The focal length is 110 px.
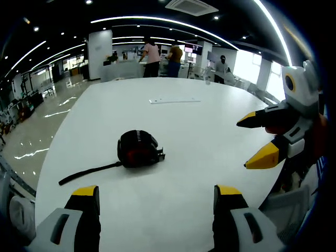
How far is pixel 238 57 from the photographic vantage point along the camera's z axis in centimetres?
356.9

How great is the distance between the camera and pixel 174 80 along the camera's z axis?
98.6cm

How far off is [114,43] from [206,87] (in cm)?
635.4

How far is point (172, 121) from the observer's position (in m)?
0.41

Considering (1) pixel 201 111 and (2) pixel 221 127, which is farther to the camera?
(1) pixel 201 111

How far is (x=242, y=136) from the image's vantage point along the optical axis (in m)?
0.38

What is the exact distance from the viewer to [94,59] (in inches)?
149.00

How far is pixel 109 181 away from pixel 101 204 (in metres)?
0.06

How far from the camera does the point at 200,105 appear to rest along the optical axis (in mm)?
559

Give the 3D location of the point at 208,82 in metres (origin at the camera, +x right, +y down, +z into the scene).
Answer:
(0.505, -0.542, 1.033)

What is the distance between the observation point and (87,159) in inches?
9.71

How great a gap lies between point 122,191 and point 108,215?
63mm

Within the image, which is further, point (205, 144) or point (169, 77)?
point (169, 77)

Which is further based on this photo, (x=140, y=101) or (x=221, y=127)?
(x=140, y=101)

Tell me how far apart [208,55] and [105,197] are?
182.15 inches

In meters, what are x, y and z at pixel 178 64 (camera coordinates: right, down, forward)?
(0.444, -1.856, 2.548)

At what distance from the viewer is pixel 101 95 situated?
22.96 inches

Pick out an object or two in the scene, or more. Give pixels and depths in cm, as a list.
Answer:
- end hook (160,155): 27.1 cm
